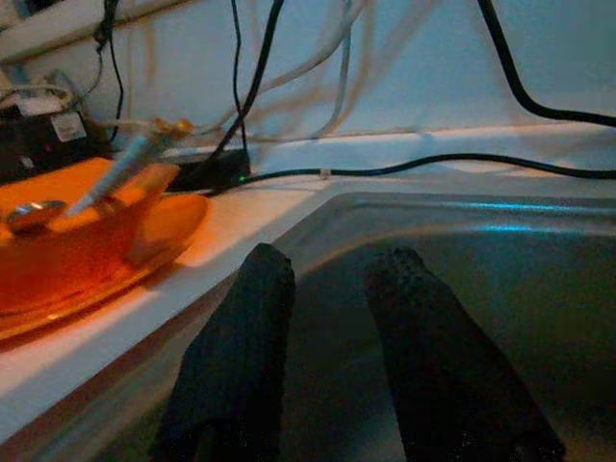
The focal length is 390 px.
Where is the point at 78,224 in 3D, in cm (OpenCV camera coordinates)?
(-11.5, -0.1, 19.7)

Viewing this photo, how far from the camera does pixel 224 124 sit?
46.6 cm

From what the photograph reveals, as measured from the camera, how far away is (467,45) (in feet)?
0.993

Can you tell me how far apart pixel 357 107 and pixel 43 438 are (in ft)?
1.110

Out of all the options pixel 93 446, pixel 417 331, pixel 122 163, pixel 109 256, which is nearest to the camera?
pixel 417 331

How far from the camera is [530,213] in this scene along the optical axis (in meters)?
0.243

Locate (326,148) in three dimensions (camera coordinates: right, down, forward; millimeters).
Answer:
(22, -80, 404)

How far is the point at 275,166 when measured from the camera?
440 millimetres

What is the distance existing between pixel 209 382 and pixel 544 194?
0.263 metres

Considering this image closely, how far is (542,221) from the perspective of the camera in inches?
9.36

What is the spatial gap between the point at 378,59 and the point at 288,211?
0.161 metres

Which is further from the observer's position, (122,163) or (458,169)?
(458,169)

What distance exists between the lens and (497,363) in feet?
0.204

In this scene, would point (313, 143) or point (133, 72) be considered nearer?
point (313, 143)

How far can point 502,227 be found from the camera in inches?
9.71

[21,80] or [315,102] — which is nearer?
[315,102]

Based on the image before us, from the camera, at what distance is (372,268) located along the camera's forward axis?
0.102 metres

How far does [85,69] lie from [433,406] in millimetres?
665

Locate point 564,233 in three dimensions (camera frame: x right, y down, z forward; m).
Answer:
(0.156, 0.004, 0.231)

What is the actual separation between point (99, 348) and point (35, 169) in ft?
1.493

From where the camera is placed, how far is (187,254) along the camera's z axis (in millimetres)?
272

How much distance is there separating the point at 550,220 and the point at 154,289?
0.243m

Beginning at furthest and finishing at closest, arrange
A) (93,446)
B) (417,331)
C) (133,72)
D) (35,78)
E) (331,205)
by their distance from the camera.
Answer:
1. (35,78)
2. (133,72)
3. (331,205)
4. (93,446)
5. (417,331)
